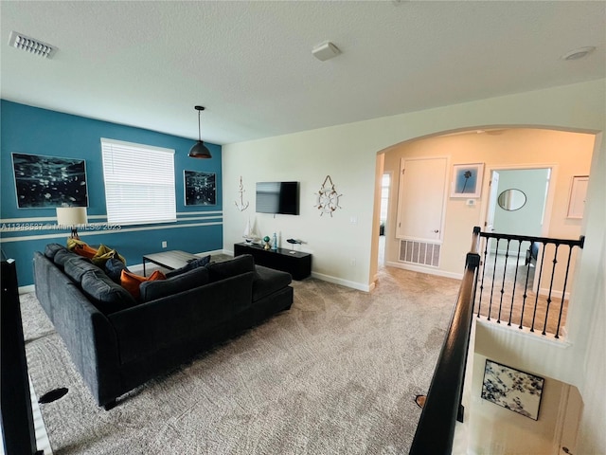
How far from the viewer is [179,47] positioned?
2.06 metres

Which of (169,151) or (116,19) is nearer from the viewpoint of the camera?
(116,19)

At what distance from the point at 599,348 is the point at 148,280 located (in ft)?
13.0

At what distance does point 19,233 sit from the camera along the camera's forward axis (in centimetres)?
354

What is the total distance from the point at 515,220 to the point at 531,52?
5813mm

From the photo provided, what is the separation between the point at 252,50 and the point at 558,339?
398 centimetres

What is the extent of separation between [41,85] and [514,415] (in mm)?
7005

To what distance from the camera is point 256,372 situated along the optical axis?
2143mm

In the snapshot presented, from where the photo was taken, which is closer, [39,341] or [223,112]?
[39,341]

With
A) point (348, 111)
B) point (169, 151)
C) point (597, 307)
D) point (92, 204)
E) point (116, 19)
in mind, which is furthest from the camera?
point (169, 151)

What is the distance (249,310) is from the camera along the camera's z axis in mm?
2686

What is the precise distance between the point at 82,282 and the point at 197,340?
1.02 metres

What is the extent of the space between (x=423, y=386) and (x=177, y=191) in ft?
17.3

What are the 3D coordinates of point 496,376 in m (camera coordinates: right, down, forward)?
(2.54, 1.95, 3.32)

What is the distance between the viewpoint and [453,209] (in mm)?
4660

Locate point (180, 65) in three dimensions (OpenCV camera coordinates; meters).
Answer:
(-1.13, -1.49, 2.34)

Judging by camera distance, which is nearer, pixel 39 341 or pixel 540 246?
pixel 39 341

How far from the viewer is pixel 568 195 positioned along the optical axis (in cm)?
373

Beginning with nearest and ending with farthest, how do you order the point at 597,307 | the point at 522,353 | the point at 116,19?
the point at 116,19
the point at 597,307
the point at 522,353

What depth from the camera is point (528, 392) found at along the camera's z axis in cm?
318

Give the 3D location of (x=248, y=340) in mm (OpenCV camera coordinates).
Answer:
(-557, 1158, 2596)

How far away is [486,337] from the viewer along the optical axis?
290cm

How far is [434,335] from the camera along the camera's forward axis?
2.77 meters
